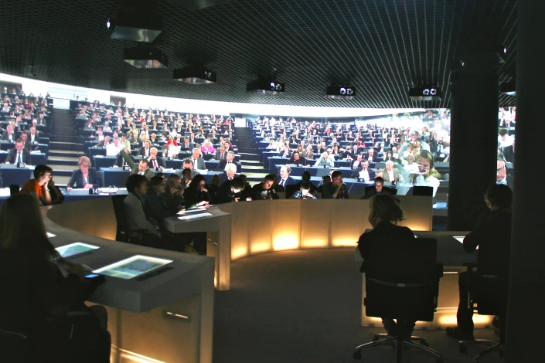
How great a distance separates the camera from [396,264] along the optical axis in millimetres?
3453

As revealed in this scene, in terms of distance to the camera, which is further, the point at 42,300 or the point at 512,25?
the point at 512,25

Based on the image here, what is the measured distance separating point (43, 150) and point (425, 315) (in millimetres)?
10895

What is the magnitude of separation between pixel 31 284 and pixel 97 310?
584mm

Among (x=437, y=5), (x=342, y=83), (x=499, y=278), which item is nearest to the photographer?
(x=499, y=278)

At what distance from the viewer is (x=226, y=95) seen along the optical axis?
44.9 ft

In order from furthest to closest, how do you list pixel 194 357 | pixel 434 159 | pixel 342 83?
pixel 434 159 → pixel 342 83 → pixel 194 357

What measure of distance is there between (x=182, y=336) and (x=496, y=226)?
237 centimetres

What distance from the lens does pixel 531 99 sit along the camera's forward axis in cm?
209

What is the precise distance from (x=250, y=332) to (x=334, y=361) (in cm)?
89

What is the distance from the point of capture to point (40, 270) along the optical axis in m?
2.50

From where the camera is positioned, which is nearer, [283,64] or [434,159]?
[283,64]

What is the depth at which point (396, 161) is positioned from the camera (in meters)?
14.9

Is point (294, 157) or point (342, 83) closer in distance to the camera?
point (342, 83)

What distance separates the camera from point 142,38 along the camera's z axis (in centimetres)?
607

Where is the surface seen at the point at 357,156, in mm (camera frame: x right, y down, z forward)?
(2642, -781, 15333)

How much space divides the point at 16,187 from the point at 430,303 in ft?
22.9

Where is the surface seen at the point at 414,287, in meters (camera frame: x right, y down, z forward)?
(0.99, 0.74, 3.45)

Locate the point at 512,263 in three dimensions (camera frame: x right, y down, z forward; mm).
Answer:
(1082, 370, 2220)

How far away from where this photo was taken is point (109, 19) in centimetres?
603

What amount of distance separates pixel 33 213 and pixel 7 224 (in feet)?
0.45

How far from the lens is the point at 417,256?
3.43 m

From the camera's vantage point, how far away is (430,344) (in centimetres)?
418
